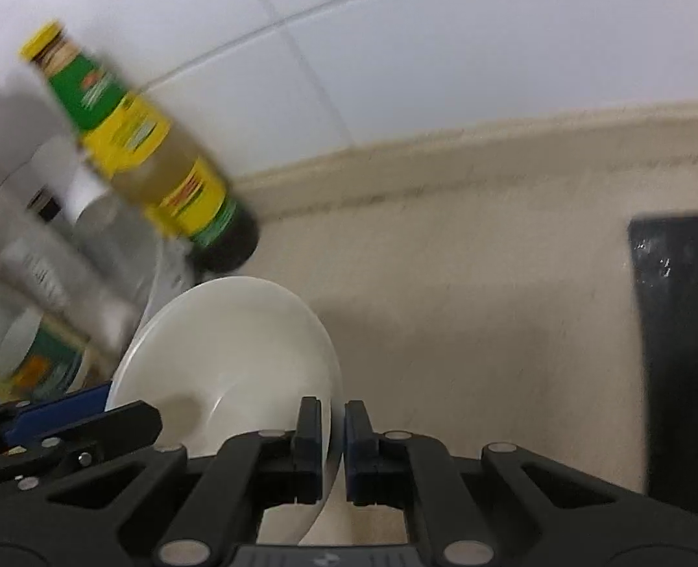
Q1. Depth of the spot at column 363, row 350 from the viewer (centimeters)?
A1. 32 cm

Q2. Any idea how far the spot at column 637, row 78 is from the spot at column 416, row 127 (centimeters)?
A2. 17 cm

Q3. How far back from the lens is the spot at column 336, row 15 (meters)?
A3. 0.29 m

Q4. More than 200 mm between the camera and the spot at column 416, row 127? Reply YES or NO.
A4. YES

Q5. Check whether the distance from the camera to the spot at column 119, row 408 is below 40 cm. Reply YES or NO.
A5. YES

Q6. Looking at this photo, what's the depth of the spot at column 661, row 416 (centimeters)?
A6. 21 cm

